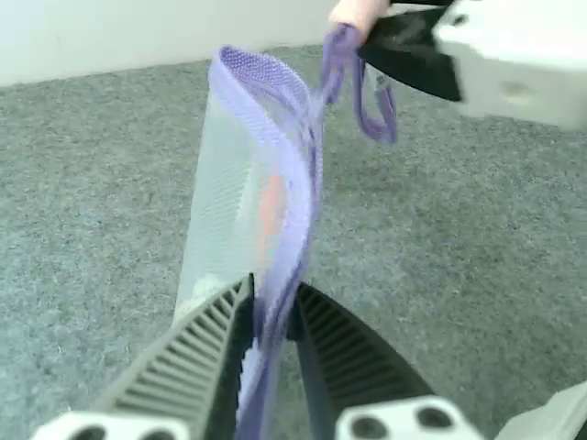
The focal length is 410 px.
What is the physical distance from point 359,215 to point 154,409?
0.34 meters

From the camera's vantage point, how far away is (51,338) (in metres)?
0.28

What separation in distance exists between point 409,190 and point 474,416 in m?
0.22

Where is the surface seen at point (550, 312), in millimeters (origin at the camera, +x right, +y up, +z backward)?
(231, -81, -370)

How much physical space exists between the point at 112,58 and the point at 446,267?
422mm

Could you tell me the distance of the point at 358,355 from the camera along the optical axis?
93mm

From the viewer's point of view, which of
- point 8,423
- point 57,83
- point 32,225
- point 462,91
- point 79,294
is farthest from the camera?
point 57,83

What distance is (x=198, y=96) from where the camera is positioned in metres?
0.48

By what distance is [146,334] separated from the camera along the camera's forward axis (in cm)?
29.8

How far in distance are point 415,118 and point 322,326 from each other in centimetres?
46.8

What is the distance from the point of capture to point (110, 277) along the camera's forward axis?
320 mm

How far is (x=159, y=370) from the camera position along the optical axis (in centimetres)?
8.5

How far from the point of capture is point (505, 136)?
0.53 m

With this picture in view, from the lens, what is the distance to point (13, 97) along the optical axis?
0.42 metres

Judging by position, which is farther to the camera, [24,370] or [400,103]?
[400,103]

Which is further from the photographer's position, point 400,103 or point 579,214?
point 400,103

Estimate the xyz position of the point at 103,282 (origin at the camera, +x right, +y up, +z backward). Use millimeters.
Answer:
(-144, -47, -317)

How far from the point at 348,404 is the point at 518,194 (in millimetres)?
459

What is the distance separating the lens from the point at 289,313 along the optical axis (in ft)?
0.40

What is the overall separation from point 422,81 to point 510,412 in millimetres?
264

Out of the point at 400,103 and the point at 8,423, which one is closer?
the point at 8,423

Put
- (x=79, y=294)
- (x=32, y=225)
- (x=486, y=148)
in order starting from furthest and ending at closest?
(x=486, y=148), (x=32, y=225), (x=79, y=294)

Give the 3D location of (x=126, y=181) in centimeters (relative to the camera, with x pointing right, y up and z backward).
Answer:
(-15.2, 3.7, -38.2)
